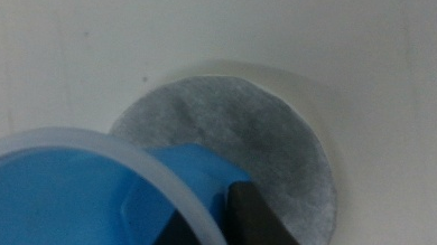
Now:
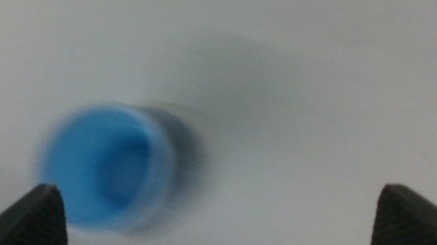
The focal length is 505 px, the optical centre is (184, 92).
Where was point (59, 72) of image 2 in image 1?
[44, 8]
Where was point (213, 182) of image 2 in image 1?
[350, 214]
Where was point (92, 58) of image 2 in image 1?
out of view
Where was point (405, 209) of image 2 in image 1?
on the gripper
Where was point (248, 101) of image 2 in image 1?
[417, 51]
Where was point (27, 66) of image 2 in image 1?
out of view
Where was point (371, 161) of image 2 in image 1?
out of view
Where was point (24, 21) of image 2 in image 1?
out of view
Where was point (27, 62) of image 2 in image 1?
out of view
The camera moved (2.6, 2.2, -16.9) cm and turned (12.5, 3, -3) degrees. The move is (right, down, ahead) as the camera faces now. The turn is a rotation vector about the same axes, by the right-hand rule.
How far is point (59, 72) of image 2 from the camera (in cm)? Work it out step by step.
Match in image 1: (44, 8)
Lens distortion: small
Corrected for the turn = (44, 8) rotated by (-12.5, -3, 3) degrees = (19, 111)
Disparity in x = 19 - 59 = -40 px
Pixels from centre = 19 - 184 = -165 px
Depth = (focal length × move right - pixels from centre × move ahead) / disparity = (505 × 2.6 - (-165) × (-16.9)) / (-40) = (1313 - 2788.5) / (-40) = -1475.5 / (-40) = 36.9 cm
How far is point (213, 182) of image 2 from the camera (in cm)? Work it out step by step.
Match in image 1: (350, 214)
Lens distortion: small
Corrected for the turn = (350, 214) rotated by (-12.5, -3, 3) degrees = (324, 345)
Disparity in y = 345 - 182 = 163 px
Pixels from centre = 345 - 92 = 253 px
Depth = (focal length × move down - pixels from centre × move ahead) / disparity = (505 × 2.2 - 253 × (-16.9)) / 163 = (1111 - (-4275.7)) / 163 = 5386.7 / 163 = 33.0 cm
